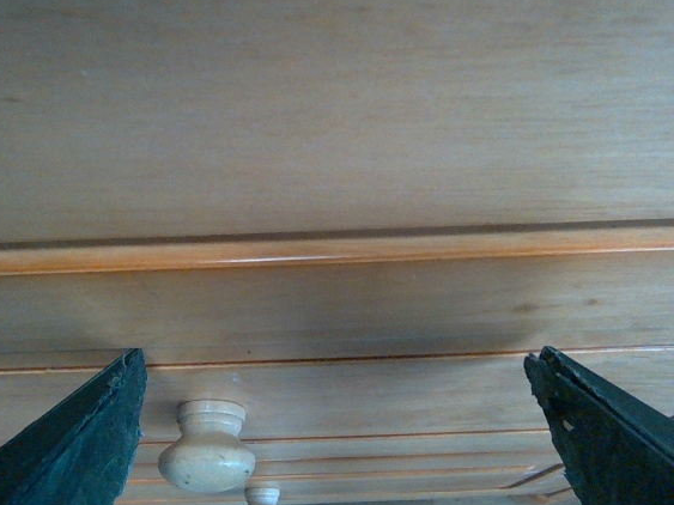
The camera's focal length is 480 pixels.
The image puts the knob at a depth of 114 millimeters.
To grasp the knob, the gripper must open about 19 millimeters.
